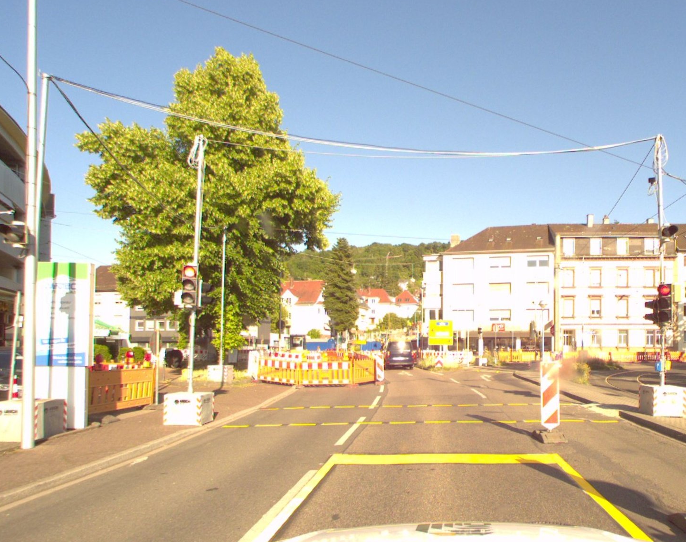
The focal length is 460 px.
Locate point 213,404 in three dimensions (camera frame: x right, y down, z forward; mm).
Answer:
(-2733, 2916, 10633)

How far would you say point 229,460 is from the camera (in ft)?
21.6

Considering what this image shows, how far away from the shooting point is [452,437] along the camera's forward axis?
23.3 feet

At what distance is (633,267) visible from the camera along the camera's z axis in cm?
4535

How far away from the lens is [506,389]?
15074 millimetres

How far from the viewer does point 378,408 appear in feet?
36.9

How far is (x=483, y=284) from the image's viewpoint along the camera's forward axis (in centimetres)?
5062

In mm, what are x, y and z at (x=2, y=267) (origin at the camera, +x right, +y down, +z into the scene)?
(-17021, 186, 28848)

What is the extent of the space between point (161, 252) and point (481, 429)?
14.7 m

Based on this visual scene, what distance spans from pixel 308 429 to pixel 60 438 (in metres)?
3.92

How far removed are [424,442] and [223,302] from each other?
15835 millimetres

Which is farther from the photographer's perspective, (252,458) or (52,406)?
(52,406)

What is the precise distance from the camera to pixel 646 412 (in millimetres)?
8446

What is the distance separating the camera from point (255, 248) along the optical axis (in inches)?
830

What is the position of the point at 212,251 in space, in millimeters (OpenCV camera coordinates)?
(-4932, -630, 20445)

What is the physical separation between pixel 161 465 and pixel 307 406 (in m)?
6.15

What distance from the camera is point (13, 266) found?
2896 cm

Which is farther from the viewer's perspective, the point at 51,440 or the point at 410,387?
the point at 410,387

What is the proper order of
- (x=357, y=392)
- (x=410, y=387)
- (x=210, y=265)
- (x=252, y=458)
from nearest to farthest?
(x=252, y=458), (x=357, y=392), (x=410, y=387), (x=210, y=265)

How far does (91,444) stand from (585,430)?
8.06m

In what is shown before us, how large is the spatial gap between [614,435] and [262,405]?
9.73 m

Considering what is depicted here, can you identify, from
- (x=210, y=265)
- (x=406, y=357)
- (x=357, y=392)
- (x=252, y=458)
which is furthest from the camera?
(x=406, y=357)

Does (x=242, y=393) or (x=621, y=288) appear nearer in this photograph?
(x=242, y=393)
